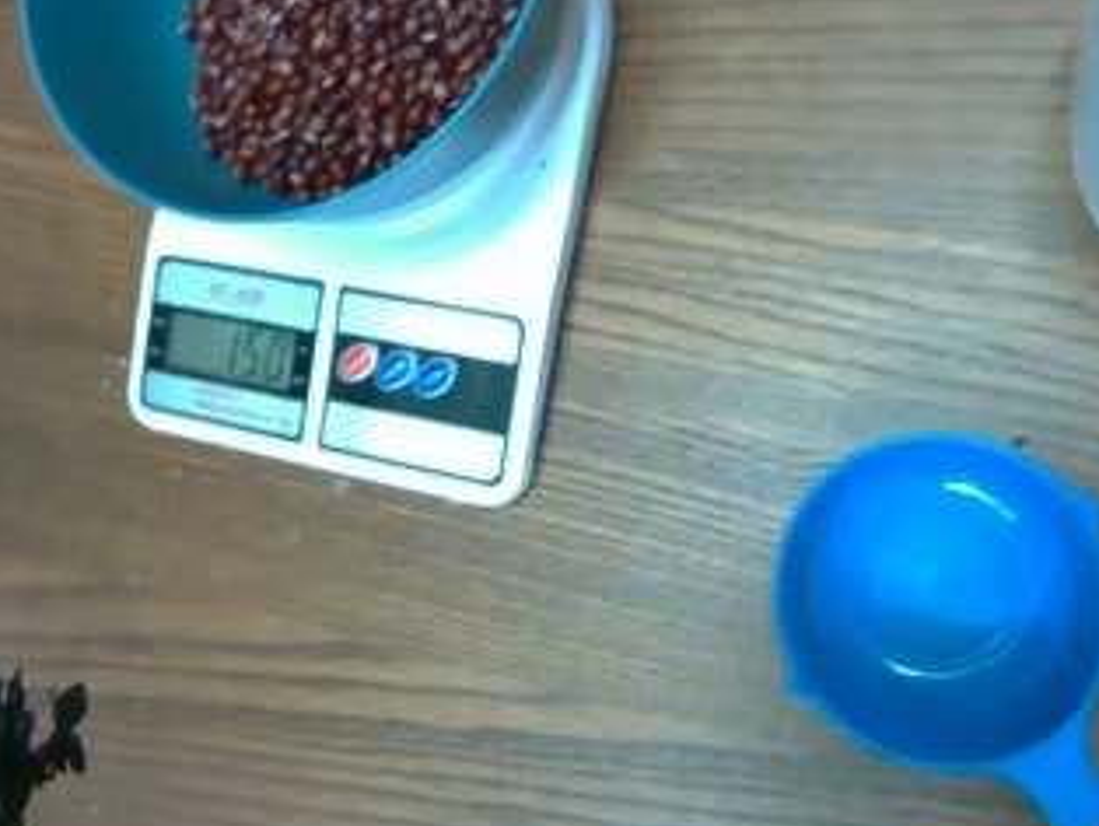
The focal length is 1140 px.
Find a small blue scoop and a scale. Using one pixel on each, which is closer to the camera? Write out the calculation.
Small blue scoop: at (946, 600), depth ≈ 31.9 cm
Scale: at (341, 355), depth ≈ 38.6 cm
Compare the depths: 31.9 < 38.6
Answer: small blue scoop
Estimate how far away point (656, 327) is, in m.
0.377
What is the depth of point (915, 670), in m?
0.318
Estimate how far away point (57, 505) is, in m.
0.431
